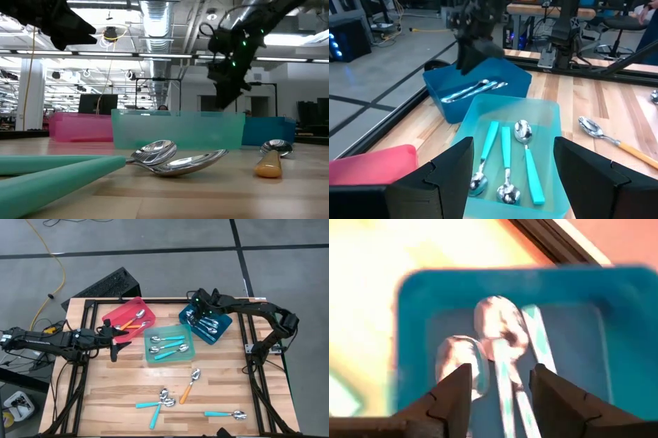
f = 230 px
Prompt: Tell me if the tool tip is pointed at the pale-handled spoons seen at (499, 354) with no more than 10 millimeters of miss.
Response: no

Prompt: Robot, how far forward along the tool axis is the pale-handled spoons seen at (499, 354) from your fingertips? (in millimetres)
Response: 94 millimeters

